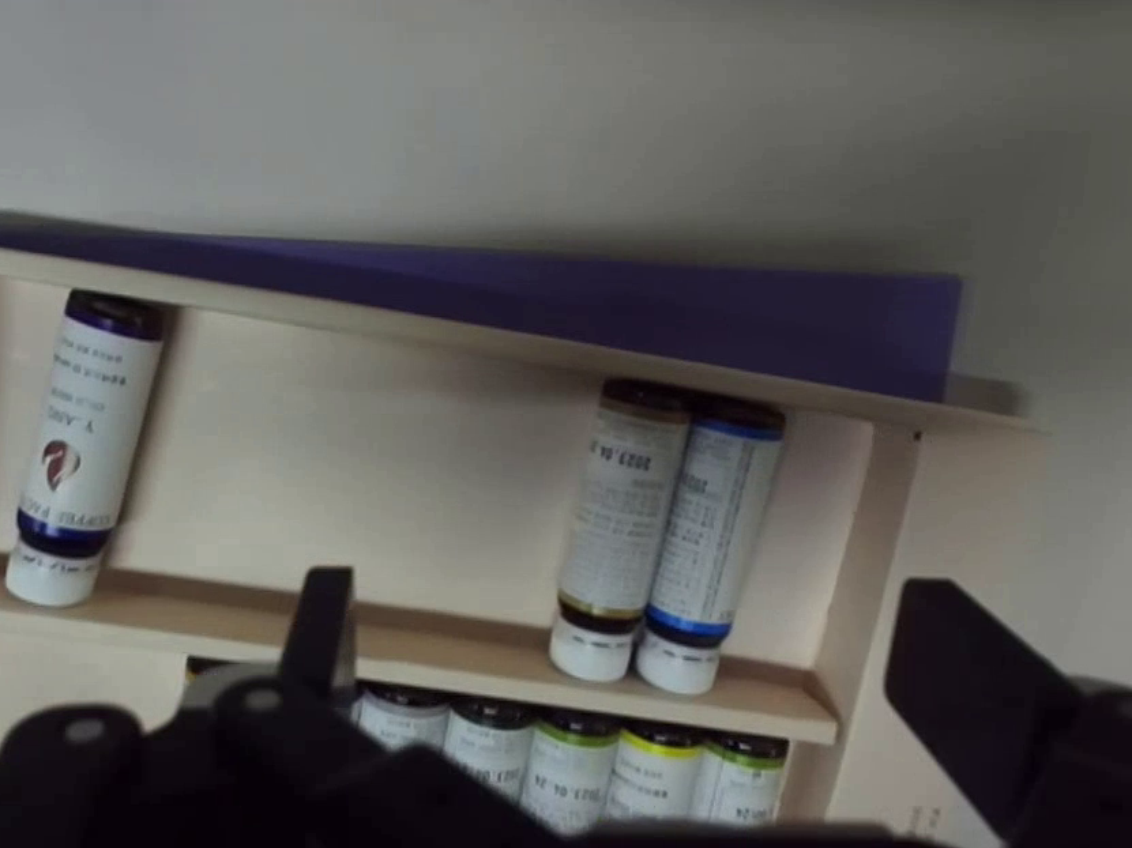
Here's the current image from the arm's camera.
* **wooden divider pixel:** (463, 654)
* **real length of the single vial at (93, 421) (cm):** 8
